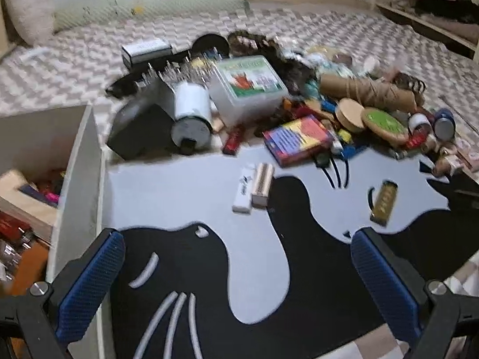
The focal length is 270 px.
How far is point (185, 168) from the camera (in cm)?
36.7
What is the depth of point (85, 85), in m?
0.564
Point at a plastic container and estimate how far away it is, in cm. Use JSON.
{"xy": [246, 89], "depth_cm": 39.4}
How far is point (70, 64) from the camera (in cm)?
65.2
